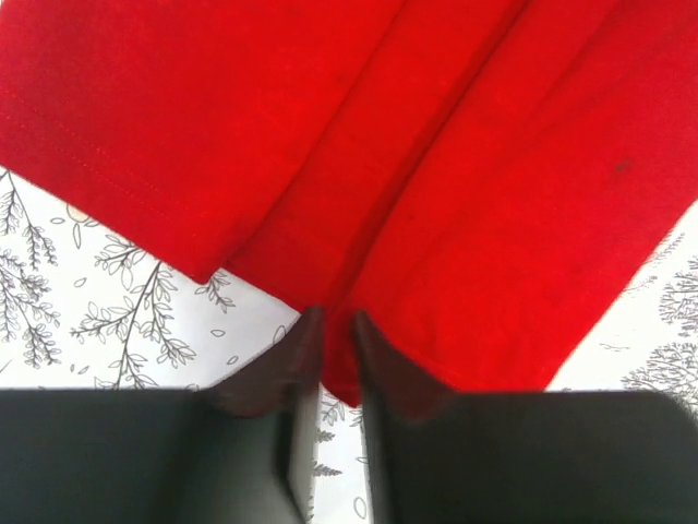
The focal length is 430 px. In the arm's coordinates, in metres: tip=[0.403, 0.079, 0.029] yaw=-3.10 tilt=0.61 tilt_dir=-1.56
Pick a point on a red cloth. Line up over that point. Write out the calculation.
Red cloth: at (461, 169)
Spot straight below the gripper: (336, 313)
Gap right in the picture ≈ 0.042 m
Gap up in the picture ≈ 0.050 m
Picture right, in the arm's axes = (cos(yaw), sin(yaw)) = (cos(-3.10), sin(-3.10)) = (-0.999, -0.042)
Picture up, in the arm's axes = (-sin(yaw), cos(yaw)) = (0.042, -0.999)
Move = gap right × picture right + gap up × picture up = 0.042 × (-0.999, -0.042) + 0.050 × (0.042, -0.999) = (-0.040, -0.052) m
New position = tip + move = (0.403, 0.079) + (-0.040, -0.052) = (0.363, 0.027) m
Length of the move = √((-0.040)² + (-0.052)²) = 0.066 m
Lined up to begin with (within 0.02 m)? 0.066 ≥ 0.02, so no
